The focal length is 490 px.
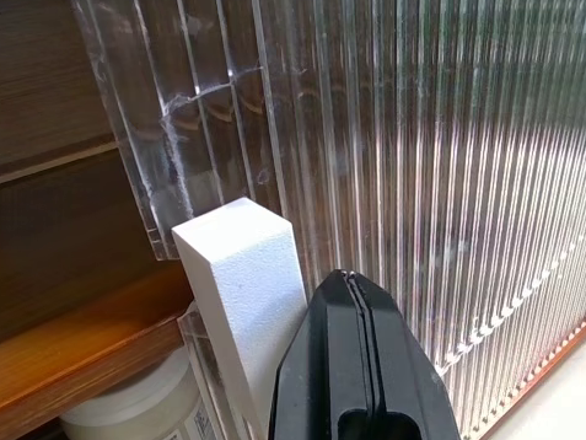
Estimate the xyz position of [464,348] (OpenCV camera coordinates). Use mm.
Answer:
(64, 48, 174)

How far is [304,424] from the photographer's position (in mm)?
64

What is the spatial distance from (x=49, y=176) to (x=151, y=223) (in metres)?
0.246

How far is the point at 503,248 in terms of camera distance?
168 millimetres

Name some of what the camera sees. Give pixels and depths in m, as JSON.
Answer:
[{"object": "door handle", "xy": [245, 277], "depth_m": 0.085}]

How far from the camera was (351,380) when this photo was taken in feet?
0.231

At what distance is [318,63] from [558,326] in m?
0.209

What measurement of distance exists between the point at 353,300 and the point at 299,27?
2.16 inches

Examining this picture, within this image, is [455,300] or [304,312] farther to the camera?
[455,300]

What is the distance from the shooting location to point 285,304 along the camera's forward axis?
0.092 m

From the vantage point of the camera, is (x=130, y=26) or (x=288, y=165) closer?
(x=130, y=26)

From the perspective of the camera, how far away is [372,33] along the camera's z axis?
0.108 metres

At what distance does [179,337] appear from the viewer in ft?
0.399

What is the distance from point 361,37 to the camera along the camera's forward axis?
0.351 feet

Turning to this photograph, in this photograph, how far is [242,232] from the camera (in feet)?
0.286

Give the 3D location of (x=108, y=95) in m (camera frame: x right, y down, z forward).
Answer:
(-0.031, -0.021, 0.085)

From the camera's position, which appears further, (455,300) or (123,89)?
(455,300)

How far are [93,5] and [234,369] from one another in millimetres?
68
